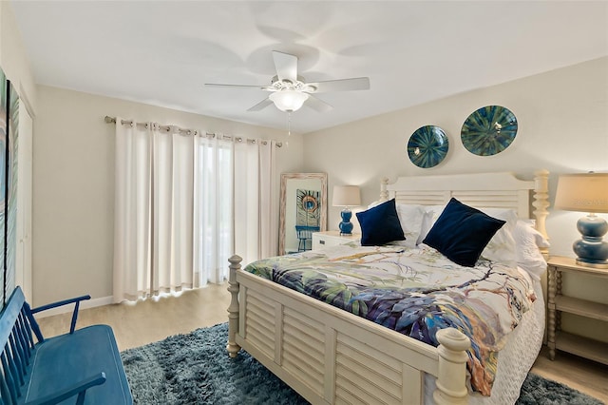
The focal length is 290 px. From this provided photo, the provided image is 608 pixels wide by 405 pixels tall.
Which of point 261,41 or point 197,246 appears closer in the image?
point 261,41

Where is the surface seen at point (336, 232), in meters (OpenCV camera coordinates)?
(0.50, 0.45, 4.42)

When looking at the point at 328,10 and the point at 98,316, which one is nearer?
the point at 328,10

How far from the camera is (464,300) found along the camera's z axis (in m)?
1.52

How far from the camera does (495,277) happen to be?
198cm

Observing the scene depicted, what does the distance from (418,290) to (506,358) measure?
1.87 ft

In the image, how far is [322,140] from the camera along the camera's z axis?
5023 millimetres

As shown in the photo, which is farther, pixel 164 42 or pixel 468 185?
pixel 468 185

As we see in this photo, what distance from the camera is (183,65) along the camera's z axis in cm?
259

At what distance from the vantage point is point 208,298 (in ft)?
12.2

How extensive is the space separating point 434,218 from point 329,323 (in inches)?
73.6

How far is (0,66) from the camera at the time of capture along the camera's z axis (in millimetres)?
1530

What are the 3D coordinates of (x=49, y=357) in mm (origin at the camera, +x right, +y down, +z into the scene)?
(-1363, 833, 1560)

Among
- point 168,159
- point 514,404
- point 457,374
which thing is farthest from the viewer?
point 168,159

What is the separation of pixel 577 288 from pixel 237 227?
3.95 m

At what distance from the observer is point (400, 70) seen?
2678 millimetres

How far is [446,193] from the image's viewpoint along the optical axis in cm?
326

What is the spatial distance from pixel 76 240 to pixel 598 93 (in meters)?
5.25

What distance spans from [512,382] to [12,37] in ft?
12.2

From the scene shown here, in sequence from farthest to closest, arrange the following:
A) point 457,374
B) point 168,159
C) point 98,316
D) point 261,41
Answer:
point 168,159, point 98,316, point 261,41, point 457,374

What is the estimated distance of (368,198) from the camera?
4.28 metres

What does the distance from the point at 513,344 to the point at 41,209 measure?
168 inches

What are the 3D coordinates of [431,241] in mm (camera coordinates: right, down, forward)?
(1150, 346, 2617)
